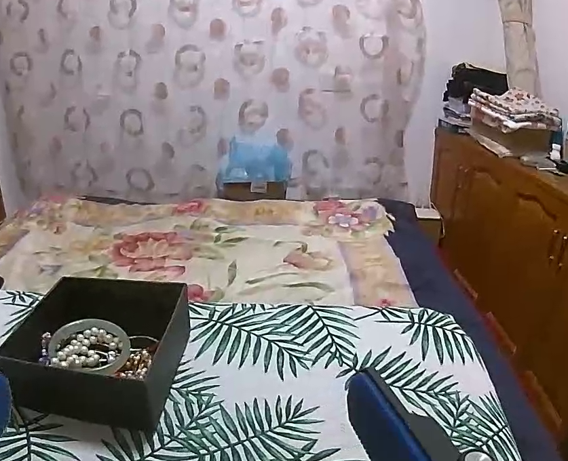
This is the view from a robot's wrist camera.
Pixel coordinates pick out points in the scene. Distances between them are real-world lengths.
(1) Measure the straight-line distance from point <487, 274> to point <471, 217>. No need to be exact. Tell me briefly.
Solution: Point <487, 274> and point <471, 217> sit about 11 in from each other.
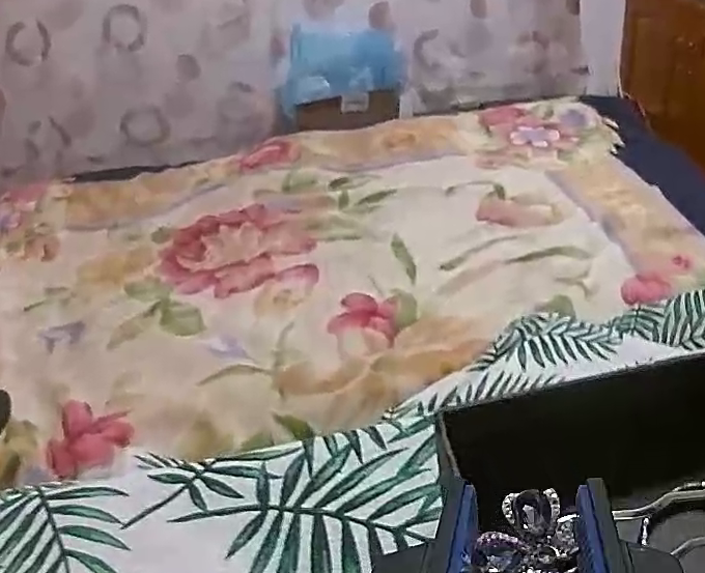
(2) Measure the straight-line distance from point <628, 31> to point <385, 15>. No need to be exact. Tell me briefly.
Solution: Point <628, 31> and point <385, 15> sit about 33 in from each other.
